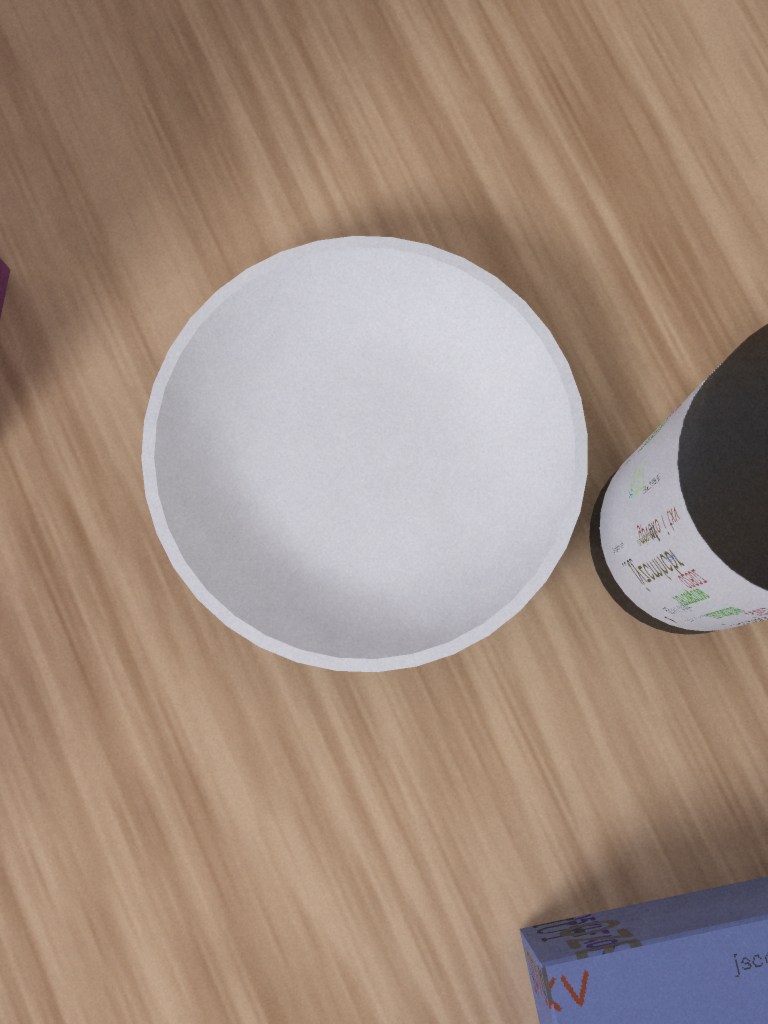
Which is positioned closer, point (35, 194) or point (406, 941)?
point (406, 941)

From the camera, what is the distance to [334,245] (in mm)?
284

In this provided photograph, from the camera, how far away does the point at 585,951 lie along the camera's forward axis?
24.3 cm

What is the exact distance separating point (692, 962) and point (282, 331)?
0.568 feet

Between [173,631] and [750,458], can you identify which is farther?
[173,631]

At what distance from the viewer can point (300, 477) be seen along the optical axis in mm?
293

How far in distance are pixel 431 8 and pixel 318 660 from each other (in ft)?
0.594

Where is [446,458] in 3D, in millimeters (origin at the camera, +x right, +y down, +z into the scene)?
(16, -13, 294)

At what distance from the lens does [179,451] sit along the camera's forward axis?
0.283m

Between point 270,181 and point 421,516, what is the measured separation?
0.325ft

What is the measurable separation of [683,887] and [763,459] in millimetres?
143

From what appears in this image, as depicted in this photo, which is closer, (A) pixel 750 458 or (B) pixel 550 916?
(A) pixel 750 458

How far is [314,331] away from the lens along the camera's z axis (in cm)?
29.6

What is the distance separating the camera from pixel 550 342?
28.0cm

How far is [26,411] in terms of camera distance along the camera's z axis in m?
0.300

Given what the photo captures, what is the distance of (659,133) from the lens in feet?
1.025

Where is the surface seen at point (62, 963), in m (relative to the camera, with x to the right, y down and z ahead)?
(-0.076, 0.107, 0.277)
